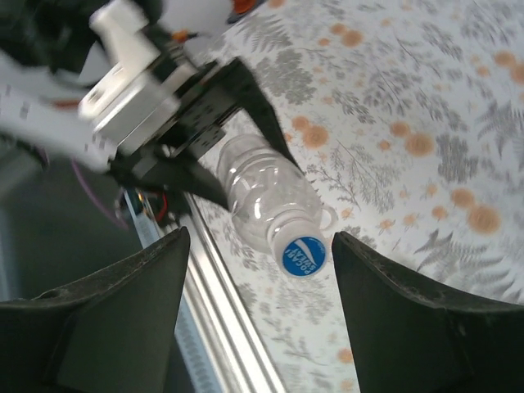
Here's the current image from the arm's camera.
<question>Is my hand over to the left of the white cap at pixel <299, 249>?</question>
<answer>Yes.</answer>
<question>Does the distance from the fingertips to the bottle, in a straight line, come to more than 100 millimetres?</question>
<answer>No.</answer>
